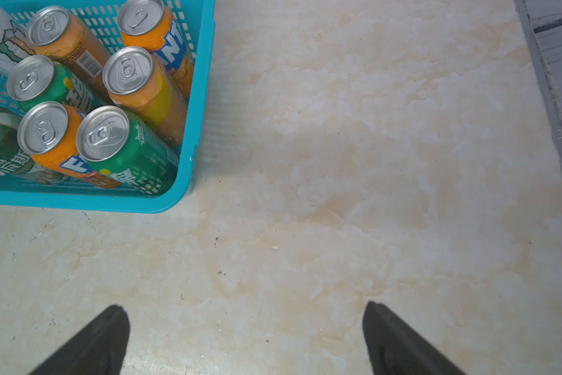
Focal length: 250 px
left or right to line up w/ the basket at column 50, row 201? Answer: left
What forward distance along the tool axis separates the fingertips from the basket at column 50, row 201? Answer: approximately 13.3 centimetres
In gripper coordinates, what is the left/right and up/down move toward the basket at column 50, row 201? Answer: 18.8 centimetres left, then 4.6 centimetres down
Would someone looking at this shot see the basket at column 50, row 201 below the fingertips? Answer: no
